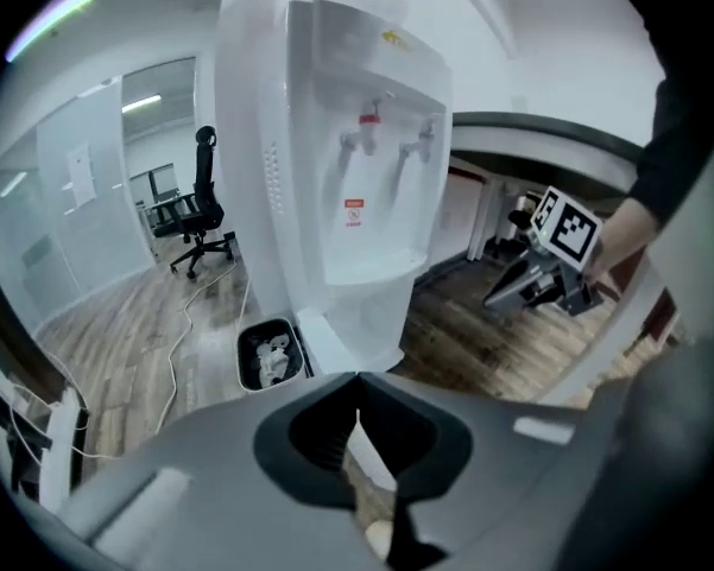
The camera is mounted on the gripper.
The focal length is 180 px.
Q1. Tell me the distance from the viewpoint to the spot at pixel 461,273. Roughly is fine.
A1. 46 inches

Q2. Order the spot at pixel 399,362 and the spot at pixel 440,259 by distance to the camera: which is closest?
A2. the spot at pixel 399,362

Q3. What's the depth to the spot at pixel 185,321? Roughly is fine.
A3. 30 inches

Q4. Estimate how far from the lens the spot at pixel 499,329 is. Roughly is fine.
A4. 29 inches

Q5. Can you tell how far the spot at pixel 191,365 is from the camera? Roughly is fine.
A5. 22 inches

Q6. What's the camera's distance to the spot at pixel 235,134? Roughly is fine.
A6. 11 inches

